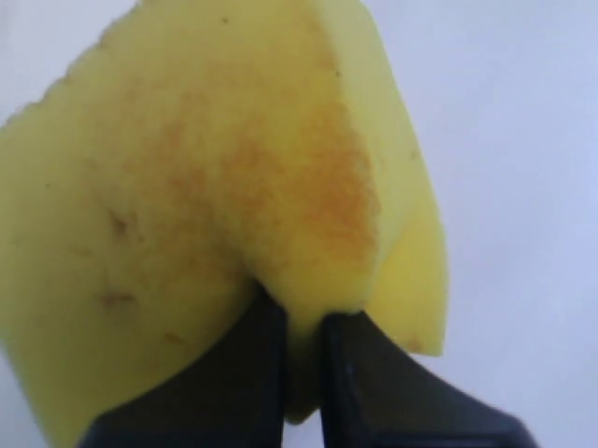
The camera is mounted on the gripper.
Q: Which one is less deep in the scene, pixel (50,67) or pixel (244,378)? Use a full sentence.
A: Out of pixel (50,67) and pixel (244,378), closest to the camera is pixel (244,378).
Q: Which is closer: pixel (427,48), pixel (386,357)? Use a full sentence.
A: Of the two, pixel (427,48) and pixel (386,357), the one nearest the camera is pixel (386,357).
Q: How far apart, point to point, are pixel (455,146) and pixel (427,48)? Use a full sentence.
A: The distance from pixel (455,146) to pixel (427,48) is 4.1 cm.
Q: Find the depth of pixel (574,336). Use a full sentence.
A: Seen from the camera, pixel (574,336) lies at a depth of 18.1 cm.
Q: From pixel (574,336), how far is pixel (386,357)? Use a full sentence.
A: From pixel (574,336) to pixel (386,357) it is 14.1 cm.
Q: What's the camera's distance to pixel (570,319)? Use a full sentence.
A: The estimated depth of pixel (570,319) from the camera is 18.1 cm.
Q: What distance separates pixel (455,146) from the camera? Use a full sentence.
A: Looking through the camera, pixel (455,146) is about 18.7 cm away.
